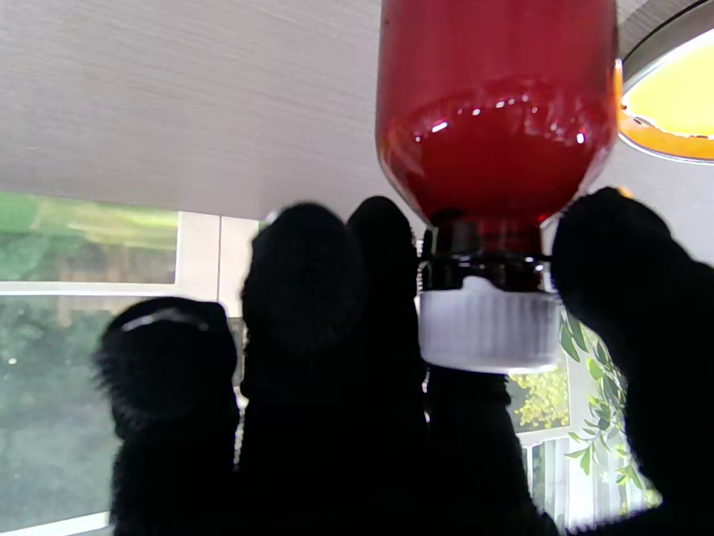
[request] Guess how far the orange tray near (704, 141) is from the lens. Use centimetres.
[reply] 27.9 cm
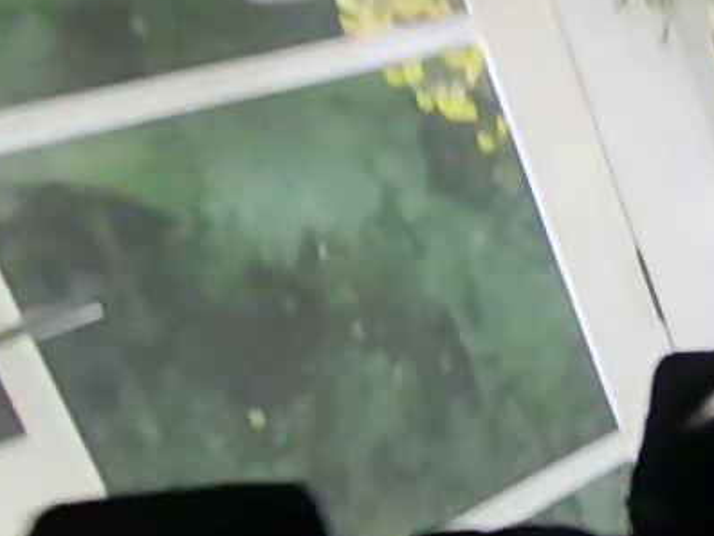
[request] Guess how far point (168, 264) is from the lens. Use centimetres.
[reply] 40.9 cm
